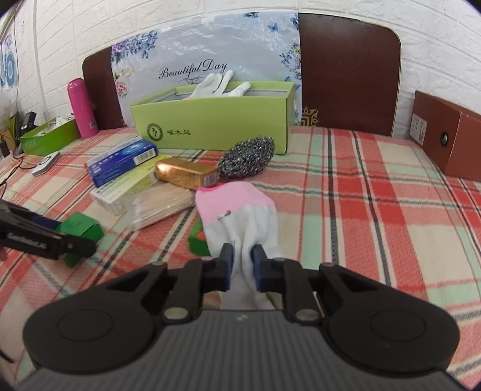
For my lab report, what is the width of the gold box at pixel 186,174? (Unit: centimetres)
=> 3.2 centimetres
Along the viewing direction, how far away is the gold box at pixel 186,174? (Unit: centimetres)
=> 25.9 centimetres
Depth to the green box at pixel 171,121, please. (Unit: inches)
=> 13.6 inches
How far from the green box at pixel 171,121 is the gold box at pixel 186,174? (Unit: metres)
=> 0.140 metres
